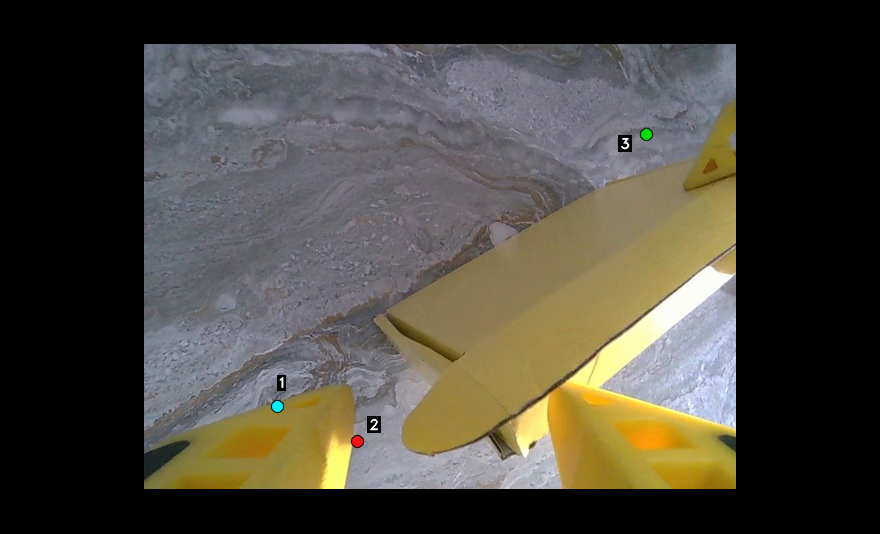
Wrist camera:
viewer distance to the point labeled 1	7.9cm.
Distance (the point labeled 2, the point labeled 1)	15.8cm.
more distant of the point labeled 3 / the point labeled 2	The point labeled 3.
